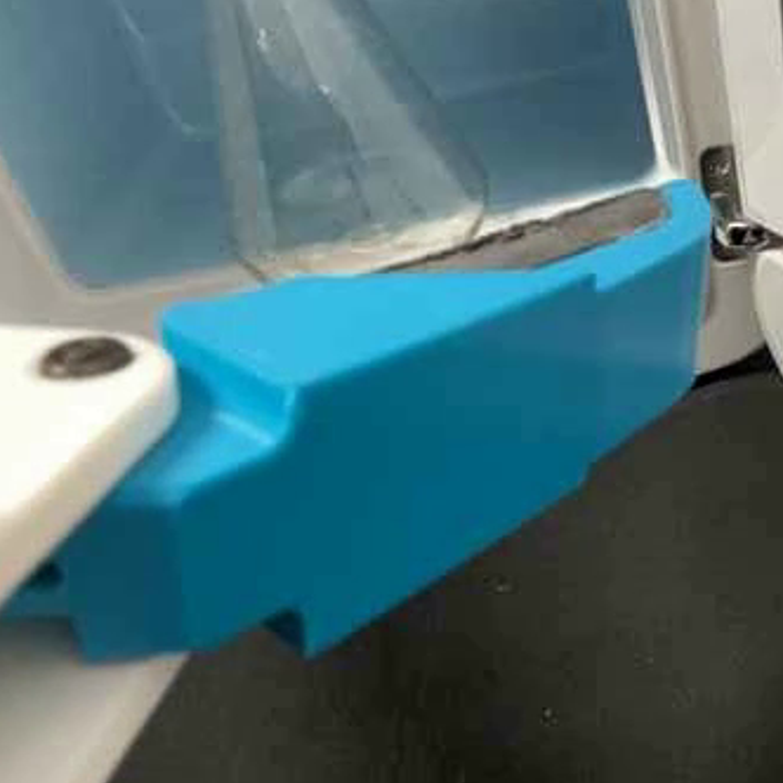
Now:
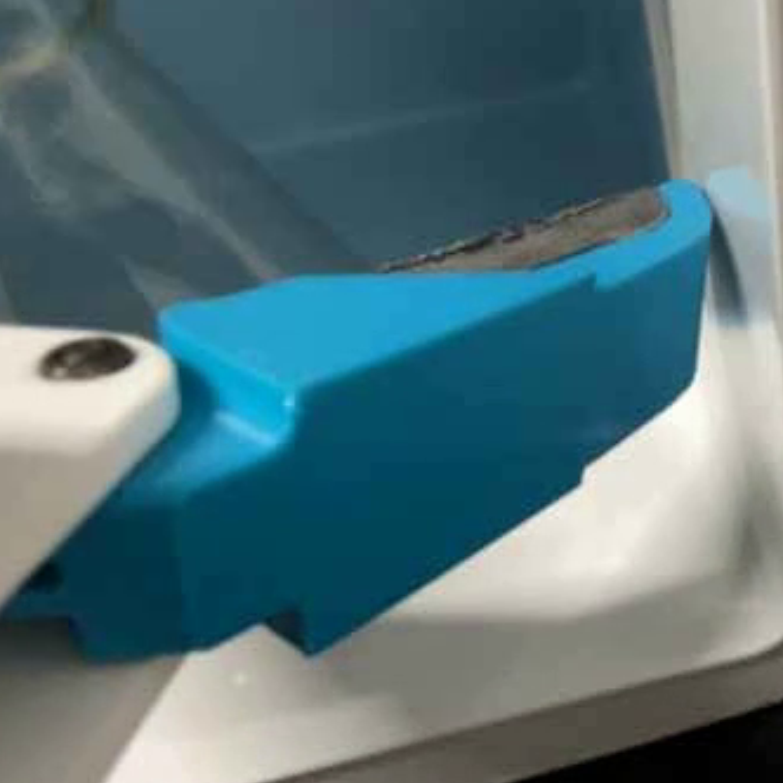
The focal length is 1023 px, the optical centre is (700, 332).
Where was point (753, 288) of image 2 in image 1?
[661, 58]
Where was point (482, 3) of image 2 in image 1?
out of view
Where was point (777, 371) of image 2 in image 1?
[672, 100]
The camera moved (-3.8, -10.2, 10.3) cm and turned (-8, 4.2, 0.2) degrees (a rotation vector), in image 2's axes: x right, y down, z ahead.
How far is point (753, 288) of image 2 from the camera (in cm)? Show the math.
In image 1: (661, 58)
Lens distortion: small
Without the rotation = (661, 58) rotated by (8, -4.2, -0.2) degrees = (580, -104)
Disparity in y = -104 - 288 = -392 px
Pixels from centre = -104 - 332 = -436 px
Depth = (focal length * move down - pixels from centre * move ahead) / disparity = (1023 * (-10.2) - (-436) * 10.3) / (-392) = (-10434.6 - (-4490.8)) / (-392) = -5943.8 / (-392) = 15.2 cm
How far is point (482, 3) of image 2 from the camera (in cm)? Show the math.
In image 1: out of view, so can't triangulate
Depth ≈ 29.6 cm
